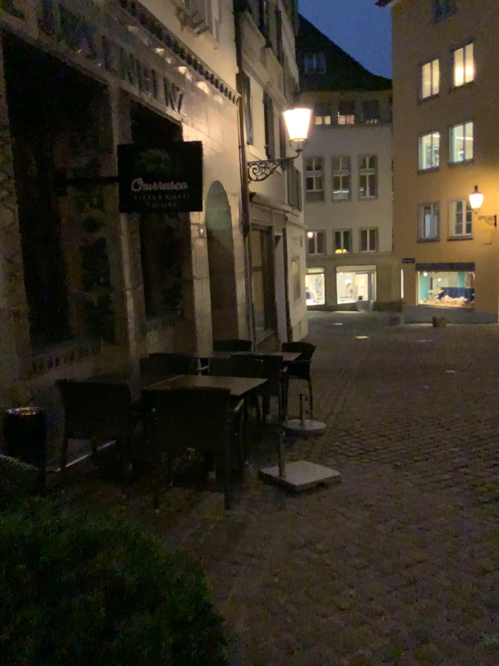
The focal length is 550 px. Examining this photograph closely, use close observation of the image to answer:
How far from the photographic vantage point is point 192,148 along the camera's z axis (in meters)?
4.93

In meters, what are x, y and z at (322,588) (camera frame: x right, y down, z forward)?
(0.33, 1.17, 2.45)

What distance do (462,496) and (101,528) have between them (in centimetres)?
292

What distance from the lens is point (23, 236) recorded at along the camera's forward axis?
12.5 feet

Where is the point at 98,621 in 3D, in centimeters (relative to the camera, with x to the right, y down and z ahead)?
(-25, 49, 91)

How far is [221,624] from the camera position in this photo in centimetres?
136

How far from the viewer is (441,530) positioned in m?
2.97

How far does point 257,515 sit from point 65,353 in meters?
2.34

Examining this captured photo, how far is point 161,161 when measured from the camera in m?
4.86

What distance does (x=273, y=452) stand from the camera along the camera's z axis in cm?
468

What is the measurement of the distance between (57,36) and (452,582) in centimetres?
454

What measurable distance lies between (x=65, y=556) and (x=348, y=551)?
6.80 feet

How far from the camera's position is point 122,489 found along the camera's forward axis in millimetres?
3771

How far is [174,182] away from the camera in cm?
483

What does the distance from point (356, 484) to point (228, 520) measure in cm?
101

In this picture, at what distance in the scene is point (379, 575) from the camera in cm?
254

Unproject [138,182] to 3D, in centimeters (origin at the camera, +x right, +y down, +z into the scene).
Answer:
(-98, -127, 486)
